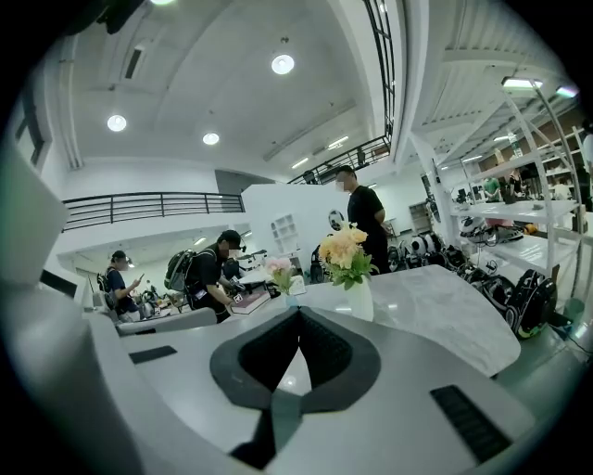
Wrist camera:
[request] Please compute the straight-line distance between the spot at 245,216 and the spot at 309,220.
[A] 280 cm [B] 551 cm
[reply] [A] 280 cm
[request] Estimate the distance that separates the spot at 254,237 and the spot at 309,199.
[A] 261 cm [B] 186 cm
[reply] [A] 261 cm
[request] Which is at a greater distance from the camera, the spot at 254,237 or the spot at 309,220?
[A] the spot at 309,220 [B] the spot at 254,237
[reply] [B] the spot at 254,237
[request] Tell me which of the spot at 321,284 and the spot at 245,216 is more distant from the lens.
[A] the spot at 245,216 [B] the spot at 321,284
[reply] [A] the spot at 245,216
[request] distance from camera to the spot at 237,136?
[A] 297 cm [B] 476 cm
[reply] [B] 476 cm
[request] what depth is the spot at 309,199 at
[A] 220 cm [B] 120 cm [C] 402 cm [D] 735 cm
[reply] [C] 402 cm
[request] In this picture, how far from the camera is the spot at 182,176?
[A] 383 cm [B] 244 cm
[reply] [A] 383 cm
